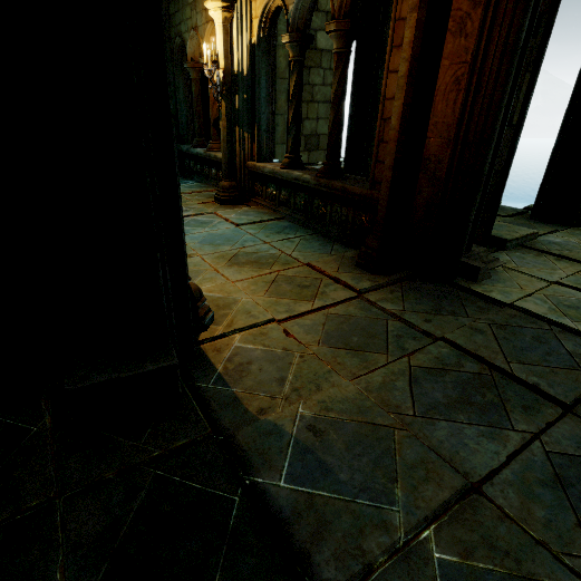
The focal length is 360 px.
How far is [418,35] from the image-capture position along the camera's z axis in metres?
3.18

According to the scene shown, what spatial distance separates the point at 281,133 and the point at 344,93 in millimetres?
7222

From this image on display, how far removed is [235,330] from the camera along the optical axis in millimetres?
2941

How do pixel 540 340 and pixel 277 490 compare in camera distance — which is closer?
pixel 277 490

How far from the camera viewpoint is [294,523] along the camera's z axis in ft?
5.18

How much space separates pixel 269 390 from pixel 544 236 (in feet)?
16.4

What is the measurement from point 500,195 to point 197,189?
19.5ft

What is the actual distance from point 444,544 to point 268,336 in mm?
1744

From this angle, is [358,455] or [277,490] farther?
[358,455]

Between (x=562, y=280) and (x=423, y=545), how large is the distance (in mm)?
3544

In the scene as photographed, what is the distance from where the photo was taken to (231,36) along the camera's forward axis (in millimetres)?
5996

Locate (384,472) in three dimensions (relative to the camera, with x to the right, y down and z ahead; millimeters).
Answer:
(465, 916, 1837)

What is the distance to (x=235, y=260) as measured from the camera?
438 cm

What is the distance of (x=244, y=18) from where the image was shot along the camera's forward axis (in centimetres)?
572

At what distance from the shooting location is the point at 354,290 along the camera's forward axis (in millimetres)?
3730

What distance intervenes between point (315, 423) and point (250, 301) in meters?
1.54

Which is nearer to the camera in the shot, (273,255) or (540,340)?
(540,340)

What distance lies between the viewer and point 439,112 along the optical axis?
3.44 m

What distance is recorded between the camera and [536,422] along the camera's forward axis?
2.26 meters

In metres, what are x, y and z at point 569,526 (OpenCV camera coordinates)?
(1.25, 1.07, 1.70)

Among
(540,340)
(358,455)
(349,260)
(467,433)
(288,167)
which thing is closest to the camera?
(358,455)

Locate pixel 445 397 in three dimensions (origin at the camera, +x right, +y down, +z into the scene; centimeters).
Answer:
(100, 70, 241)

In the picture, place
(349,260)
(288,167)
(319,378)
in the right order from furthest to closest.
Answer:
(288,167), (349,260), (319,378)
